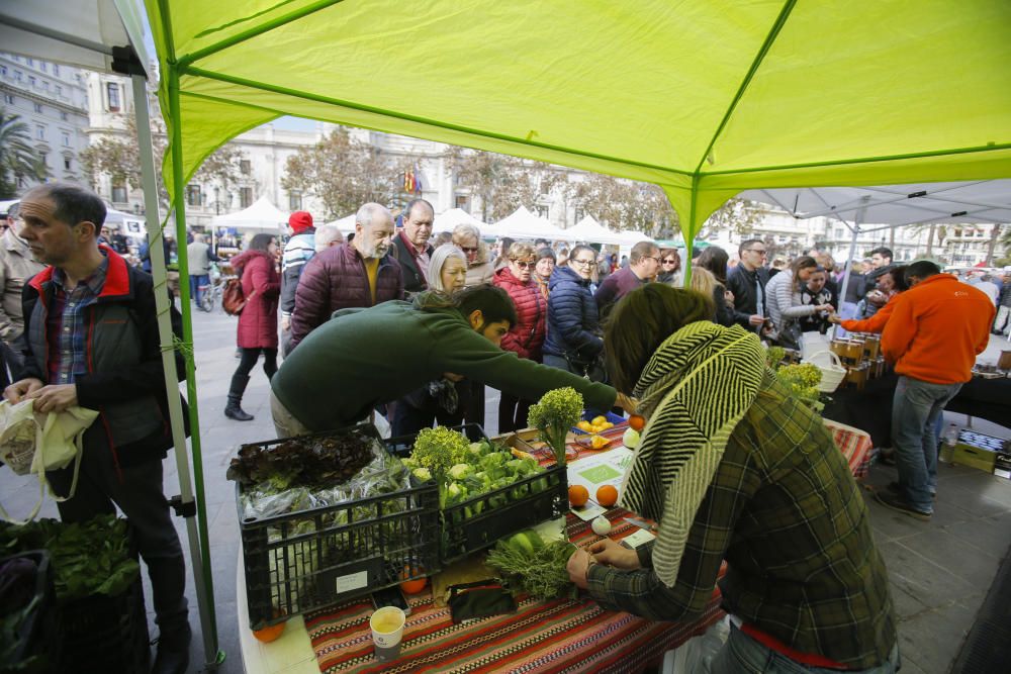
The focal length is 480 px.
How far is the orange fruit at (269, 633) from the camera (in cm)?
119.6
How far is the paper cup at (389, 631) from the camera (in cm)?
117.3
